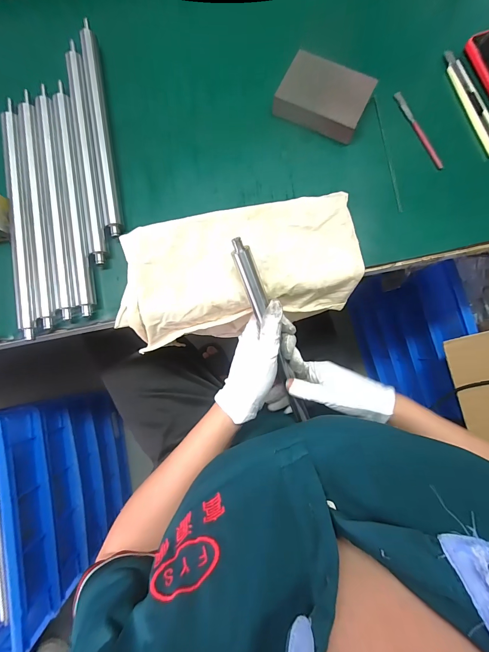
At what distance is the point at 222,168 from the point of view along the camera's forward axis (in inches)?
13.10

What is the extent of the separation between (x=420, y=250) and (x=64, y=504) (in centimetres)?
83.7

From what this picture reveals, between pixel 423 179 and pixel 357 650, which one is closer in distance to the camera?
pixel 357 650

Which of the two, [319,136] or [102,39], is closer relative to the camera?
[319,136]

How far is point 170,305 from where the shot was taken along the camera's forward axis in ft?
1.027

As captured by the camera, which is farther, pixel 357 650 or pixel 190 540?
pixel 190 540

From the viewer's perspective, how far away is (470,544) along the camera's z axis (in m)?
0.147

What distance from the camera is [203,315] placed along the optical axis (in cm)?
32.3

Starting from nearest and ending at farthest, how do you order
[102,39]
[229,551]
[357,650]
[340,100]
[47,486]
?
[357,650], [229,551], [340,100], [102,39], [47,486]

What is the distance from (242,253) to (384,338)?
709 mm

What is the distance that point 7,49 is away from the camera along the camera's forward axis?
408mm

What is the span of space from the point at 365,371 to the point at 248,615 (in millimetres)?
965

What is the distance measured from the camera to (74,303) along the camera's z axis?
0.301 meters

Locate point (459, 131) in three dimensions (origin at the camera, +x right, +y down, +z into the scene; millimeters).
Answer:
(248, -224, 344)

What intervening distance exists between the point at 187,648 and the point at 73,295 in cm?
28.9

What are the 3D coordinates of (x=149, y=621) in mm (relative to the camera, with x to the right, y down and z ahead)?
(-56, 175, 177)

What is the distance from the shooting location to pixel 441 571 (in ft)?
0.491

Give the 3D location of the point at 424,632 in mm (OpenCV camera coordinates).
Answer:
(86, 147, 143)

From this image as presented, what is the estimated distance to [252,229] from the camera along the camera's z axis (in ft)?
1.036

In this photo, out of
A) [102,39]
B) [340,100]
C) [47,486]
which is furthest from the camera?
[47,486]

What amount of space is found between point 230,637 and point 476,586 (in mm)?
124

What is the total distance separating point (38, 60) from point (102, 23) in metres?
0.117

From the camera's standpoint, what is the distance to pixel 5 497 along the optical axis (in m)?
0.503
